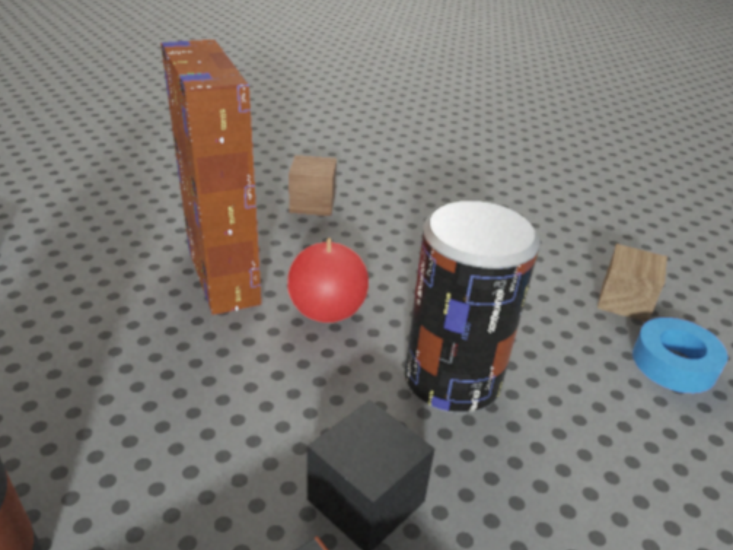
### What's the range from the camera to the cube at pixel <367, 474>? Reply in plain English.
311 millimetres or so.

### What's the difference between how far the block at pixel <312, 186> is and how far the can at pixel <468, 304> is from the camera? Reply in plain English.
It's 231 millimetres farther away.

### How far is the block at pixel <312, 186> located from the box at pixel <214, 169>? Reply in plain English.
My estimate is 180 millimetres.

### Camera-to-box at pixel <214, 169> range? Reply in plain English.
Roughly 412 millimetres from the viewpoint.

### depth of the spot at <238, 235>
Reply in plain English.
Close to 446 millimetres.

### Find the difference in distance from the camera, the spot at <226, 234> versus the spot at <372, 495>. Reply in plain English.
140 millimetres behind.

